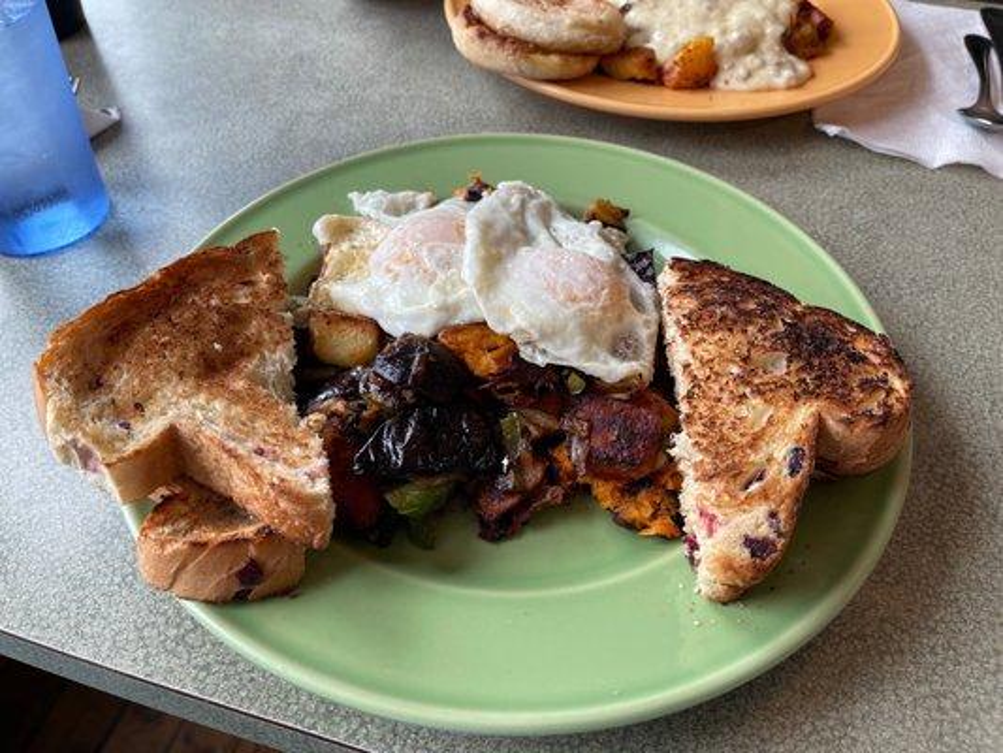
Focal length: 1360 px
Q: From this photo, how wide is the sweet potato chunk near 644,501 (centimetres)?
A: Close to 3.0 cm.
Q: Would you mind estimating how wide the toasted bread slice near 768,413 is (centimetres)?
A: Maybe 7.9 cm.
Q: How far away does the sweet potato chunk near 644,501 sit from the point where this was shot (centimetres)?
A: It's about 47.6 cm away.
